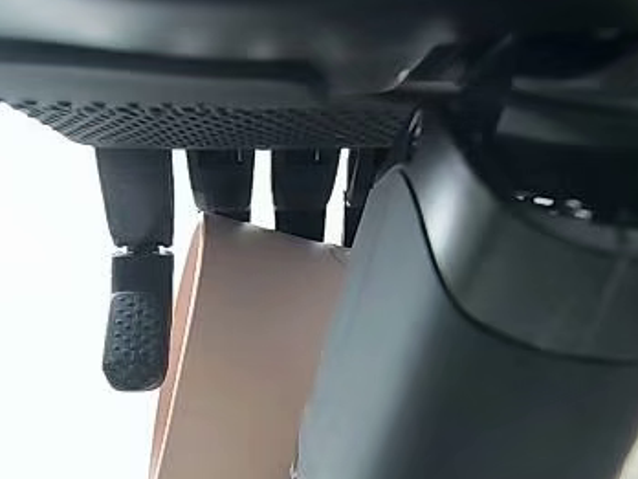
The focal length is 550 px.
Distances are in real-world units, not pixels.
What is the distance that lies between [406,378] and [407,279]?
0.49 inches

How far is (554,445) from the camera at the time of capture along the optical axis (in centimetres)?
6.6

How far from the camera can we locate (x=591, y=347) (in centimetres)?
6.3

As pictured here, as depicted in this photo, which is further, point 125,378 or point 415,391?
point 125,378

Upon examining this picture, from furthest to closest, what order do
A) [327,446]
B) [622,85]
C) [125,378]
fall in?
[125,378]
[327,446]
[622,85]

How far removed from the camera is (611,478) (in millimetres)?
69

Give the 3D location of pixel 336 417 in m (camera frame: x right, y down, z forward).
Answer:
(0.002, 0.025, 0.077)

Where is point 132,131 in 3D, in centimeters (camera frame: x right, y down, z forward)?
(-3.0, -1.7, 8.8)

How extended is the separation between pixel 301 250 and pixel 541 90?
0.432ft

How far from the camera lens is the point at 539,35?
0.056 m

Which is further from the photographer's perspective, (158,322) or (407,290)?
(158,322)

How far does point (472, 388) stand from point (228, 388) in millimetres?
108

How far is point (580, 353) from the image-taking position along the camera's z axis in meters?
0.063

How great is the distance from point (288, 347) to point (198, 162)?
0.060 m

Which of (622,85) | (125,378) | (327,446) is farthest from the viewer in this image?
(125,378)

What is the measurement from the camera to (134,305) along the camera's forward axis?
0.148 meters

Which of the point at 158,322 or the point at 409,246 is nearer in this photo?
the point at 409,246

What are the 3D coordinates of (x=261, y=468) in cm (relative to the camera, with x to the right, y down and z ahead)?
(-1.6, 6.5, 15.4)

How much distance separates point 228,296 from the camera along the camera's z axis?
0.170m

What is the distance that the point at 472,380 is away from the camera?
6.5cm

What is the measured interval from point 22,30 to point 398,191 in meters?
0.044

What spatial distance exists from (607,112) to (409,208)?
0.021 m

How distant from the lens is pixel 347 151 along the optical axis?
0.167 m
